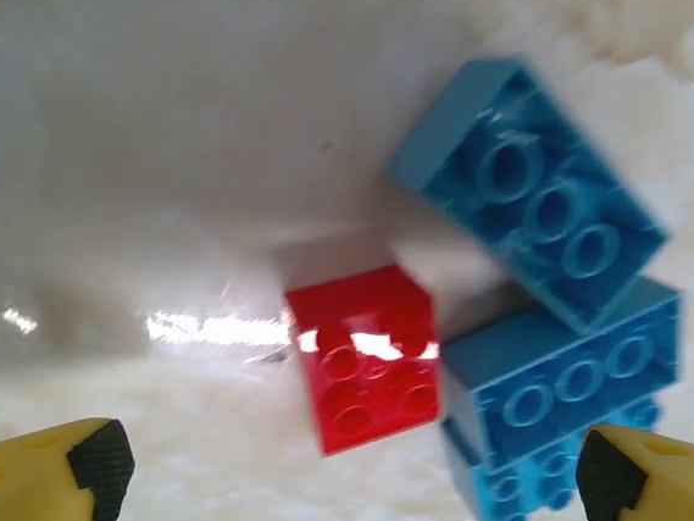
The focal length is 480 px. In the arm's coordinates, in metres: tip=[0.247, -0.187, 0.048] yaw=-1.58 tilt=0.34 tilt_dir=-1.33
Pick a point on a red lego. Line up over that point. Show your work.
Red lego: pixel (362, 330)
Spot straight below the gripper: (329, 399)
Offset right in the picture ≈ 0.009 m
Offset up in the picture ≈ 0.015 m
Picture right, in the arm's axes = (cos(yaw), sin(yaw)) = (cos(-1.58), sin(-1.58)) = (-0.009, -1.000)
Picture up, in the arm's axes = (-sin(yaw), cos(yaw)) = (1.000, -0.009)
Move = offset right * picture right + offset up * picture up = 0.009 * (-0.009, -1.000) + 0.015 * (1.000, -0.009) = (0.015, -0.009) m
Goal = tip + move = (0.247, -0.187) + (0.015, -0.009) = (0.262, -0.196) m
Distance to move = sqrt(0.015^2 + (-0.009)^2) = 0.017 m
Already lined up (within 0.02 m)? 0.017 < 0.02, so yes
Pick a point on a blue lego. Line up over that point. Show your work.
Blue lego: pixel (495, 156)
Spot straight below the gripper: (329, 399)
Offset right in the picture ≈ 0.038 m
Offset up in the picture ≈ 0.051 m
Picture right, in the arm's axes = (cos(yaw), sin(yaw)) = (cos(-1.58), sin(-1.58)) = (-0.009, -1.000)
Picture up, in the arm's axes = (-sin(yaw), cos(yaw)) = (1.000, -0.009)
Move = offset right * picture right + offset up * picture up = 0.038 * (-0.009, -1.000) + 0.051 * (1.000, -0.009) = (0.051, -0.038) m
Goal = tip + move = (0.247, -0.187) + (0.051, -0.038) = (0.298, -0.225) m
Distance to move = sqrt(0.051^2 + (-0.038)^2) = 0.064 m
Already lined up (within 0.02 m)? 0.064 >= 0.02, so no
